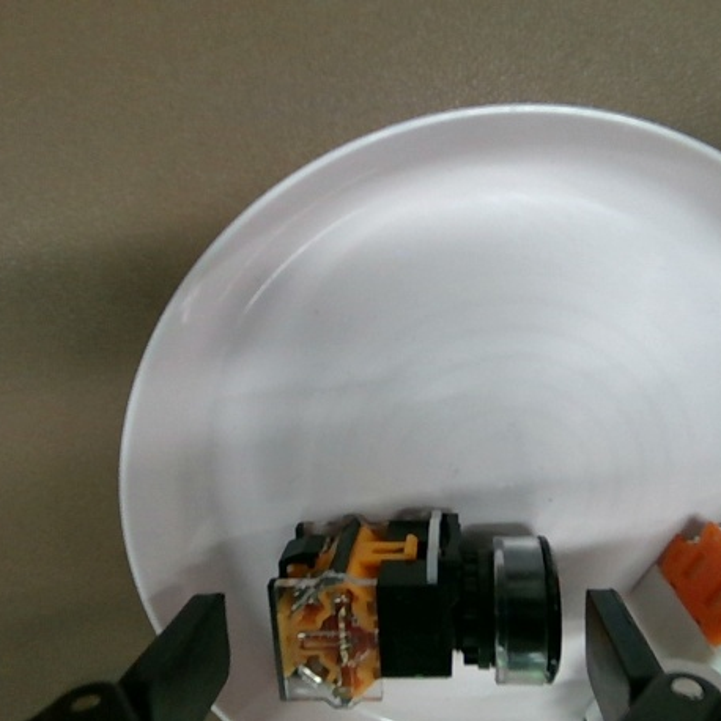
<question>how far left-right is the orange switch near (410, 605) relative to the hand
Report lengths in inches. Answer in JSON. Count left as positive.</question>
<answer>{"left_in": -0.1}</answer>
